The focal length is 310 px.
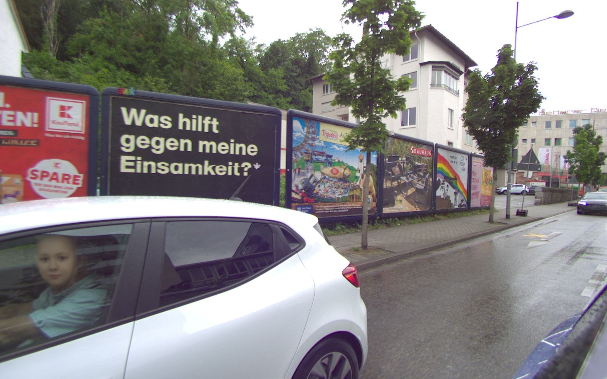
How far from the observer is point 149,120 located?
6.73 meters

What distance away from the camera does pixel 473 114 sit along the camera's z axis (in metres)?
12.5

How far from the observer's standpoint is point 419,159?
39.4ft

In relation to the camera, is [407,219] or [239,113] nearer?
[239,113]

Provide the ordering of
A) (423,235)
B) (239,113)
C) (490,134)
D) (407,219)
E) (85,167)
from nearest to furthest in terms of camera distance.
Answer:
(85,167) → (239,113) → (423,235) → (407,219) → (490,134)

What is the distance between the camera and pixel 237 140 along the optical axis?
7421 mm

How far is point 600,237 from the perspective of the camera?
10.0 meters

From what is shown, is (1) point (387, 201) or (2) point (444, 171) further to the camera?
(2) point (444, 171)

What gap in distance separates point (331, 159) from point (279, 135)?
1818 millimetres

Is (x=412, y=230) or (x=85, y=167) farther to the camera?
(x=412, y=230)

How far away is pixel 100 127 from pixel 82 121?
327 millimetres

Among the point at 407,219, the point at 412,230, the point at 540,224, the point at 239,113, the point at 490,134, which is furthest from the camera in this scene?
the point at 540,224

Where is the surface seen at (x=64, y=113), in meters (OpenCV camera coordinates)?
(-4.61, -1.37, 6.18)

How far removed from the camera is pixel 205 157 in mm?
7163

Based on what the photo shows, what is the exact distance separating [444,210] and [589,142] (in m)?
29.0

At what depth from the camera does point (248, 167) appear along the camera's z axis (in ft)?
24.8

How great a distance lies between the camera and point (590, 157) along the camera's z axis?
3061 cm

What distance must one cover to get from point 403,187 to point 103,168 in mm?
9229

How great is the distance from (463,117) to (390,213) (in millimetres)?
5558

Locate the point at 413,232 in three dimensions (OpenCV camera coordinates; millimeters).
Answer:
(3370, 1342, 9288)

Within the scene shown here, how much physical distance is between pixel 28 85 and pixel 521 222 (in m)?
16.6

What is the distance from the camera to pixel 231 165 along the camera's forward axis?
738cm

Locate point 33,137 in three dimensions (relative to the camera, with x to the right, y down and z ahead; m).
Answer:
(-5.08, -0.89, 6.01)
